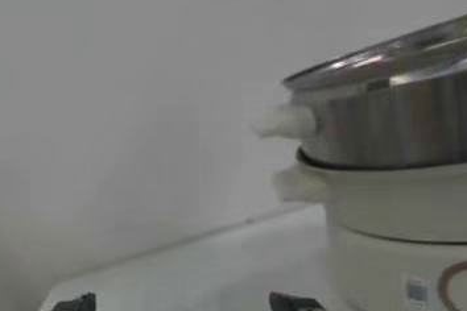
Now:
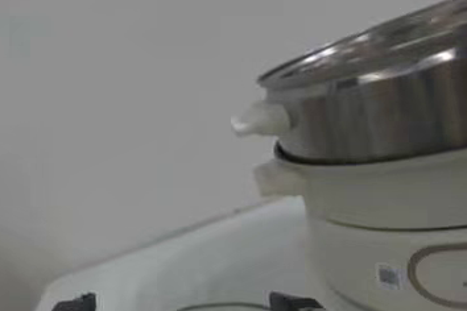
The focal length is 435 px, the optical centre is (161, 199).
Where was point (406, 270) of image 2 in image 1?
[437, 287]
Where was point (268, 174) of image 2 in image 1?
[289, 180]
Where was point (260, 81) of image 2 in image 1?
[286, 82]
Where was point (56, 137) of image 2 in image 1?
[70, 136]
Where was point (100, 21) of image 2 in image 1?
[121, 21]
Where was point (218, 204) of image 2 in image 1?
[231, 213]
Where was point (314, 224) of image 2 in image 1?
[334, 233]
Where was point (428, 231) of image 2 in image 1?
[463, 245]
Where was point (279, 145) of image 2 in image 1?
[301, 150]
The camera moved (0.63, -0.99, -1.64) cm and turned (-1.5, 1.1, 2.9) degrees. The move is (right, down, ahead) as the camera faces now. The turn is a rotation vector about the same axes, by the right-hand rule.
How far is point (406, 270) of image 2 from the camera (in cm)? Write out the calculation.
In image 1: (437, 287)
Lens distortion: small
Without the rotation = (437, 287) rotated by (1.5, -1.1, -2.9) degrees = (428, 261)
Shift in x = 428 - 406 = 22 px
Pixels from centre = 428 - 161 = 267 px
Depth = (focal length × move right - pixels from centre × move ahead) / shift = (435 × 0.63 - 267 × (-1.64)) / 22 = (274.05 - (-437.88)) / 22 = 711.93 / 22 = 32.4 cm
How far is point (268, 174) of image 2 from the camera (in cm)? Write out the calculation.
In image 1: (289, 180)
Lens distortion: small
Without the rotation = (289, 180) rotated by (1.5, -1.1, -2.9) degrees = (279, 162)
Shift in y = 162 - 174 = -12 px
Pixels from centre = 162 - 199 = -37 px
Depth = (focal length × move down - pixels from centre × move ahead) / shift = (435 × (-0.99) - (-37) × (-1.64)) / (-12) = (-430.65 - 60.68) / (-12) = -491.33 / (-12) = 40.9 cm
